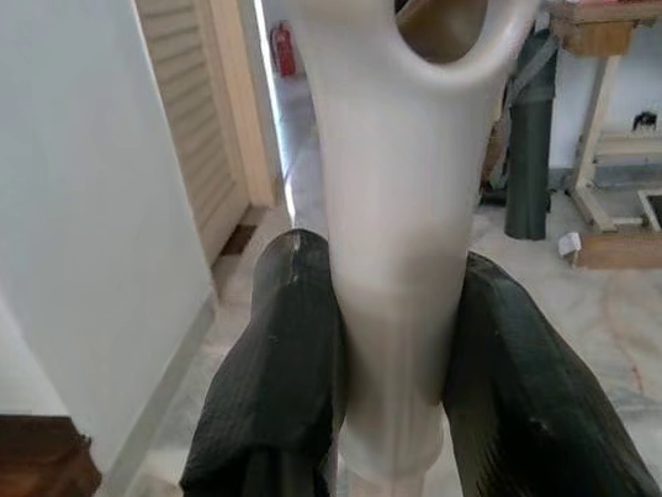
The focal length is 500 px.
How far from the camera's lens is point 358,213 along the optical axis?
67mm

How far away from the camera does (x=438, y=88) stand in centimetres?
5.6

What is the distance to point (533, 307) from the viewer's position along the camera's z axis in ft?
0.24

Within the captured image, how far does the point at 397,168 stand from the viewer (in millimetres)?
61

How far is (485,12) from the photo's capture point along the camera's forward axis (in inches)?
2.34

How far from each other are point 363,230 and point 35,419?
3.161ft

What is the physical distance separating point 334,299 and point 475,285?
0.02 meters

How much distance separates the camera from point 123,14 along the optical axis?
979mm

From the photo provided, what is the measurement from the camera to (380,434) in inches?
3.55

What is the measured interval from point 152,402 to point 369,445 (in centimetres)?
107.6

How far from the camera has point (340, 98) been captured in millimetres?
61

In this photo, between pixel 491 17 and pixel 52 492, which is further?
pixel 52 492

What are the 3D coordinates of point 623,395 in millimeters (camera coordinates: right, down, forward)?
(590, 296, 994)

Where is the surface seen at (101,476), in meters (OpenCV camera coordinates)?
(-0.400, 0.398, 0.905)

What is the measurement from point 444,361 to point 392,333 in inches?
0.48

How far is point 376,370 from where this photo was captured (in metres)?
0.08

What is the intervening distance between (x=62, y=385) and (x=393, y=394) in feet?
2.91

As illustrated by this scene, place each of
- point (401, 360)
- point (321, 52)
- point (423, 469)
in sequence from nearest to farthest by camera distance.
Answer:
point (321, 52) → point (401, 360) → point (423, 469)

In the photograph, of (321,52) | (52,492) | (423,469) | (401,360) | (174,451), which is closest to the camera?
(321,52)

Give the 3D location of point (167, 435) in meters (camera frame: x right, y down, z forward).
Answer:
(-0.336, 0.384, 1.056)

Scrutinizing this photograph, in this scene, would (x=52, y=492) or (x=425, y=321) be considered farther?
(x=52, y=492)

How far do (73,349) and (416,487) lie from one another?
871 mm

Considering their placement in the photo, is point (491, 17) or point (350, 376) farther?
point (350, 376)
